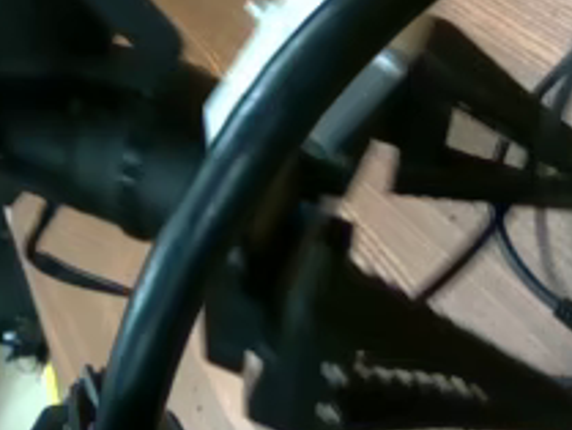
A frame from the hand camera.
### Camera distance of point (67, 15), in cm? Answer in JSON.
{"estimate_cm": 24.8}

### I'm checking: point (450, 102) further than 70 centimetres from the camera? Answer in JSON.
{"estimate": false}

### What is the depth value of point (524, 50), in cm? Answer in JSON.
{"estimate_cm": 46.0}

